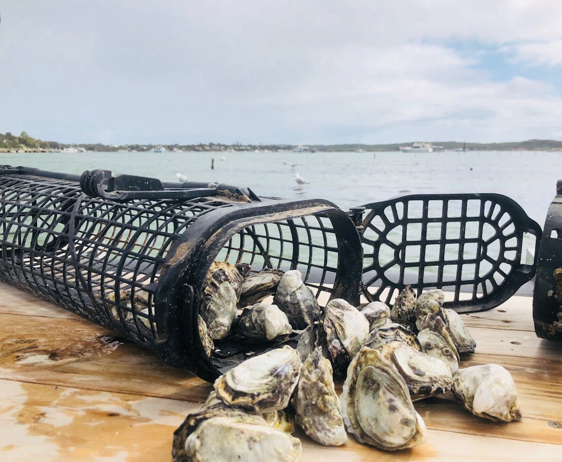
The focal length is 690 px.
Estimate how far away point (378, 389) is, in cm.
51.5
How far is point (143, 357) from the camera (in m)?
0.66
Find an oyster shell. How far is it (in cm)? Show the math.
Pixel: (380, 404)
Edges: (355, 355), (402, 448)
Size in pixels = √((402 − 355)² + (448 − 355)²) = 104 px
Real size ≈ 7.7 cm
Depth = focal length × real size / size in pixels = 690 × 7.7 / 104 = 51.1 cm
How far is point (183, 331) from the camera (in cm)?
54.6
